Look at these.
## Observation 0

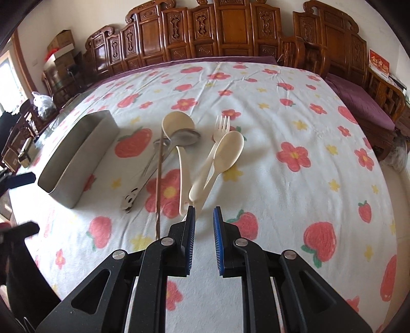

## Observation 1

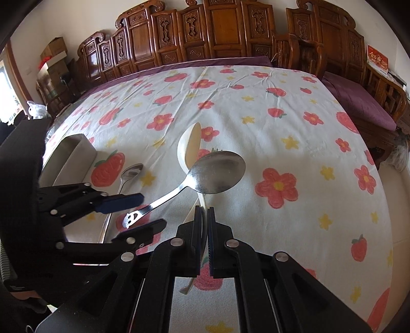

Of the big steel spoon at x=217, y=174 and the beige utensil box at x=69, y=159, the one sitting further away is the beige utensil box.
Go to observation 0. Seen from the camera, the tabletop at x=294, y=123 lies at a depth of 245 mm.
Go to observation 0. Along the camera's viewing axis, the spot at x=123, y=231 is 170 mm out.
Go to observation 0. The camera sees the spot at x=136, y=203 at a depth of 193 mm.
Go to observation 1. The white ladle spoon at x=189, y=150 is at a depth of 151 mm.
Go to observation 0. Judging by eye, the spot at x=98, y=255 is 151 mm from the camera.
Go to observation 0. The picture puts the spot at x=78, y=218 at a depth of 187 mm.
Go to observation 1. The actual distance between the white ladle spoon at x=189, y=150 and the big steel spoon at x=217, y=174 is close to 40 mm.
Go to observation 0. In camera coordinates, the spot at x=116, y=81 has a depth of 599 mm.
